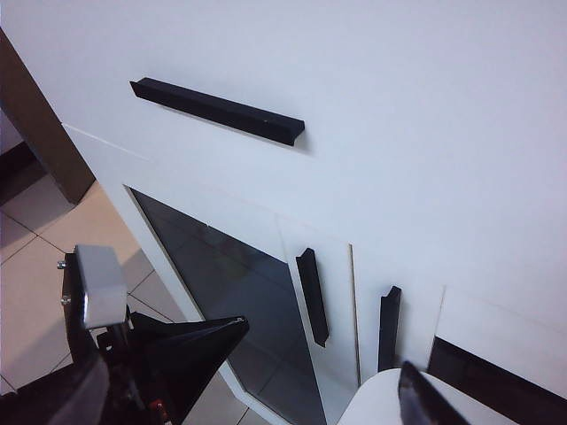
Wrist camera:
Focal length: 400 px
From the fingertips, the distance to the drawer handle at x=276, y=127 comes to 16.6 cm.
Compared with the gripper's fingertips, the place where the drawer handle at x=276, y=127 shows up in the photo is higher.
